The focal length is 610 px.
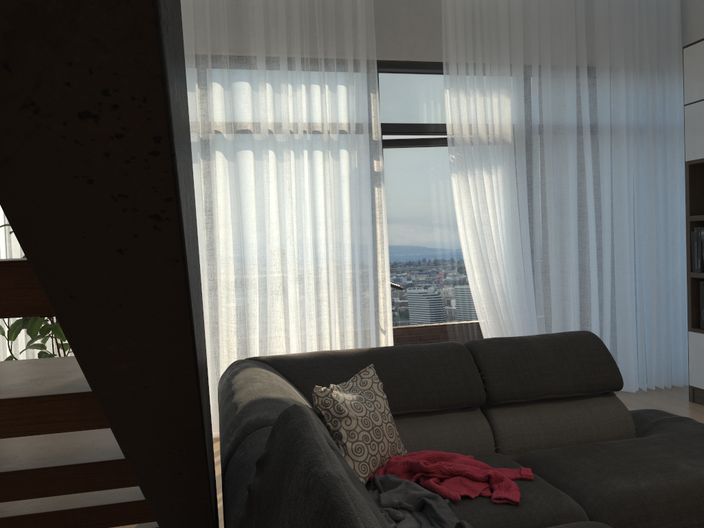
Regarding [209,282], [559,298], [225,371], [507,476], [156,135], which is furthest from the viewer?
[559,298]

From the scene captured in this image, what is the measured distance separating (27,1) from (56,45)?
0.02 metres

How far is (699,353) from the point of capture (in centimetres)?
420

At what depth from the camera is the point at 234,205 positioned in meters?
3.87

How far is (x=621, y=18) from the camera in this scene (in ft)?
14.6

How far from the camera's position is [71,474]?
1.02m

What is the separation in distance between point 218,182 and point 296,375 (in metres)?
1.95

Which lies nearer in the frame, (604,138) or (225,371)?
(225,371)

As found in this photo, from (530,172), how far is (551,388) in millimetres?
2176

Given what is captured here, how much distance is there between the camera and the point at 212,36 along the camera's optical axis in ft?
13.0

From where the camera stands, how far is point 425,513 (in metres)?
1.79

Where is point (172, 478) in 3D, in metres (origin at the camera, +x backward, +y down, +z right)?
(-0.87, 0.31, -0.26)

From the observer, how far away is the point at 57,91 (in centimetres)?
29

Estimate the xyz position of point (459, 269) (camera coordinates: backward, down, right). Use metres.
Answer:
(-4.66, 0.04, 0.82)

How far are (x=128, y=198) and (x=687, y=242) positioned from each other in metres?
4.65

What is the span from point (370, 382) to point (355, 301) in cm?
177

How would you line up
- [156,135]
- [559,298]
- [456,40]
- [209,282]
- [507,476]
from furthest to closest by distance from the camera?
[559,298]
[456,40]
[209,282]
[507,476]
[156,135]

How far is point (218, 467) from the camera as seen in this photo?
3388 mm

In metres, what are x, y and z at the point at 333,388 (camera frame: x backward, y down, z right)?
(-2.20, 0.45, -0.07)

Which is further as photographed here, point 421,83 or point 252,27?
point 421,83

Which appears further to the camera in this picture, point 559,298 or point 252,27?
point 559,298

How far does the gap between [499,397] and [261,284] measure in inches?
74.8

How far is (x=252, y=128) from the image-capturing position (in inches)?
156
